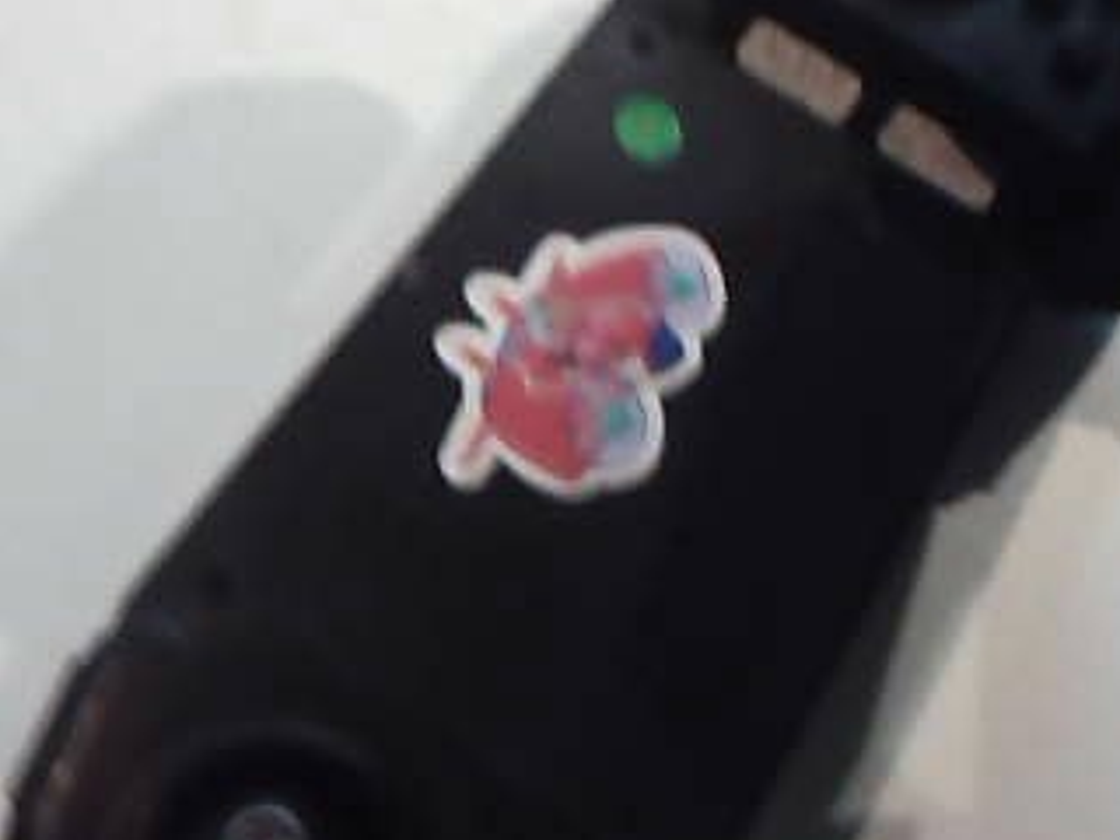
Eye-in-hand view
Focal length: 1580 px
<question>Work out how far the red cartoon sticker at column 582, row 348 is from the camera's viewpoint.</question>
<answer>approx. 0.214 m</answer>
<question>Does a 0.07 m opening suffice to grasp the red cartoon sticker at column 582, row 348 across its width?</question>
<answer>yep</answer>
